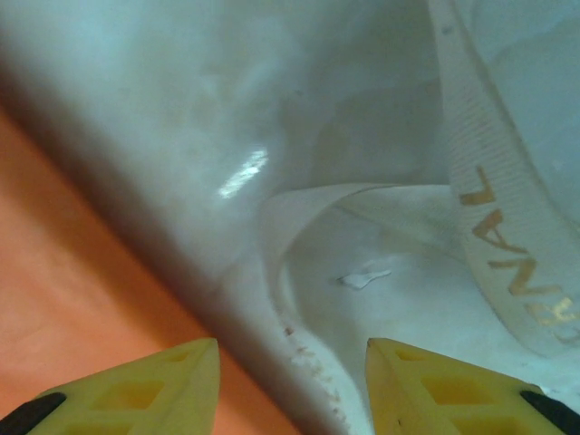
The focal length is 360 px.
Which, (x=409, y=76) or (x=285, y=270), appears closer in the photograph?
(x=409, y=76)

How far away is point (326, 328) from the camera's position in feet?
0.425

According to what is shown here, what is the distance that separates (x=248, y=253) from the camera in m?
0.119

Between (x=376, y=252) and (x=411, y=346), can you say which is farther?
(x=376, y=252)

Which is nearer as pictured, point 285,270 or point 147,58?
point 147,58

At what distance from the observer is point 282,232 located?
111mm

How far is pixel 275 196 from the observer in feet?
0.342

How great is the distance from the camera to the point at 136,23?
87mm

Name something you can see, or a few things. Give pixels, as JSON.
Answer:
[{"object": "slack ribbon", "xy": [489, 227]}]

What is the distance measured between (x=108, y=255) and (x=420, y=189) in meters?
0.090

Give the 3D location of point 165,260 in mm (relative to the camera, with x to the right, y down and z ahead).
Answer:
(-46, 14, 132)

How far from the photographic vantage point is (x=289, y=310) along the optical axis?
129 millimetres

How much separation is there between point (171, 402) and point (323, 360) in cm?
8.8

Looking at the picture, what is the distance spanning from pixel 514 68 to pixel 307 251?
0.230 feet

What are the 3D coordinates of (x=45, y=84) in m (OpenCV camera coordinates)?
(-0.072, -0.040, 0.104)

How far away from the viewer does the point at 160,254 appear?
0.131 metres

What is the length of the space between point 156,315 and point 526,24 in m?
0.120

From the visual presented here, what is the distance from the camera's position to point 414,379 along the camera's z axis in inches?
2.69
